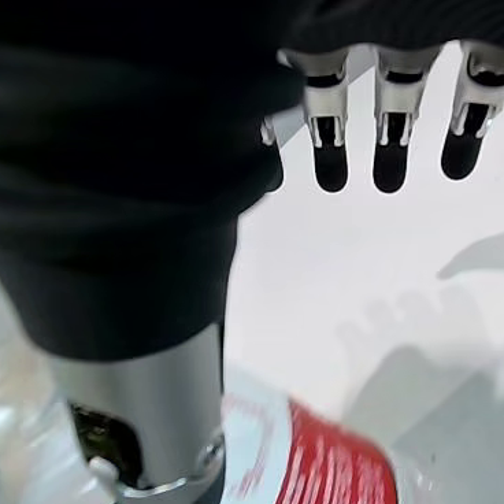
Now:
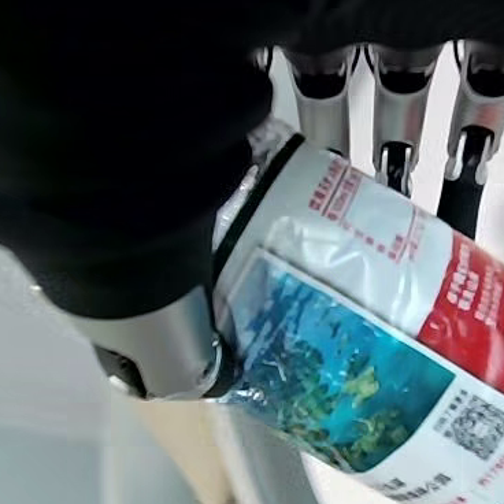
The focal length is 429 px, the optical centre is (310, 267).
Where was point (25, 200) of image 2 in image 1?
on the gripper
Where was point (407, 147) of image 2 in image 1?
on the gripper
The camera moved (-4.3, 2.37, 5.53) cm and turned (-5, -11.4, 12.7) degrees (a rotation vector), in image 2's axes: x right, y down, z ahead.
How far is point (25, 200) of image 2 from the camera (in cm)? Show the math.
In image 1: it moves with the camera, so can't triangulate
Depth by eye ≈ 4.9 cm
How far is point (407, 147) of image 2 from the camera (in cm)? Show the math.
In image 1: it moves with the camera, so can't triangulate
Depth by eye ≈ 13.4 cm
